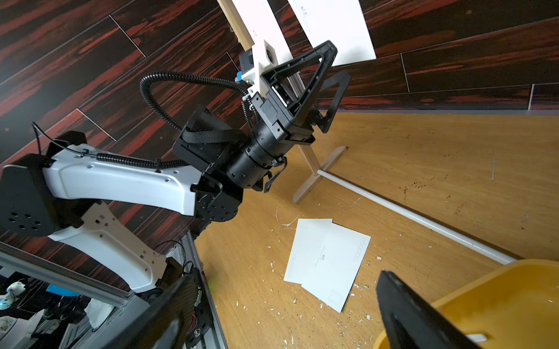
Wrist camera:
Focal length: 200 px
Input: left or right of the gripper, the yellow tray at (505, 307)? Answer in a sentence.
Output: The side of the gripper that the yellow tray at (505, 307) is on is the right.
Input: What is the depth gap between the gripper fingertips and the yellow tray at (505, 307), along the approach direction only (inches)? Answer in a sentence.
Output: Moving straight along its axis, the tool tip reaches the level of the yellow tray at (505, 307) after 3.4 inches.
